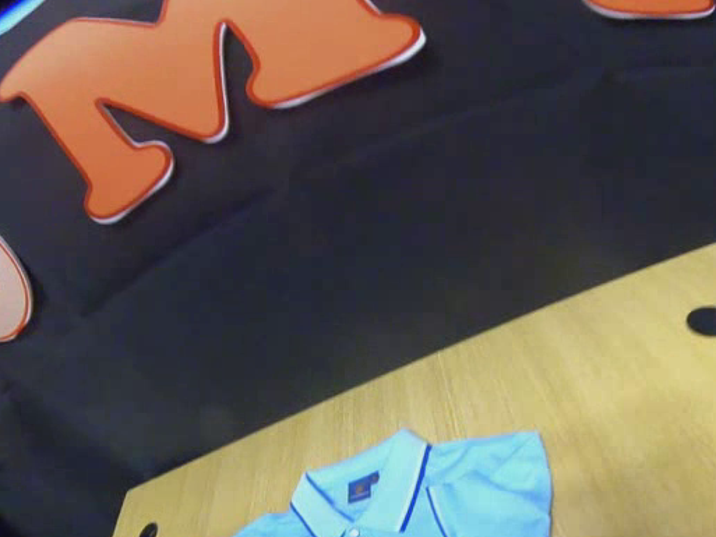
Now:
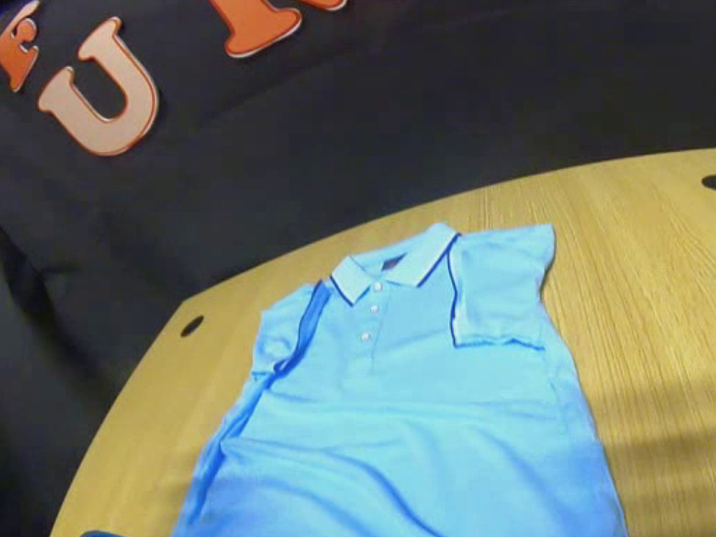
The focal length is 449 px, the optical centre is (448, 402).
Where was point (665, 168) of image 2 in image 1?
[638, 302]
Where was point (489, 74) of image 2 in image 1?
[427, 221]
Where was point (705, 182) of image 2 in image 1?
[690, 322]
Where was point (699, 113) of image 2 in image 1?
[671, 225]
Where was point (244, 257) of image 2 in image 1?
[179, 444]
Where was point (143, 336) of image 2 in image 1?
[95, 530]
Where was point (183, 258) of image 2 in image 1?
[113, 451]
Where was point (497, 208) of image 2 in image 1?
[459, 388]
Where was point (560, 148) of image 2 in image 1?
[516, 295]
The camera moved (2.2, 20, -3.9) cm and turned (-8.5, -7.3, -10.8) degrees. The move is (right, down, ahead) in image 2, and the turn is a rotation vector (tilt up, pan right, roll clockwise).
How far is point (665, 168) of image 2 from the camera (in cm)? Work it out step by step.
Same point in image 1: (638, 302)
Lens distortion: too large to triangulate
Estimated depth ≈ 46.3 cm
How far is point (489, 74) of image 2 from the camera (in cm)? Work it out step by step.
Same point in image 1: (427, 221)
Lens distortion: too large to triangulate
Estimated depth ≈ 40.1 cm
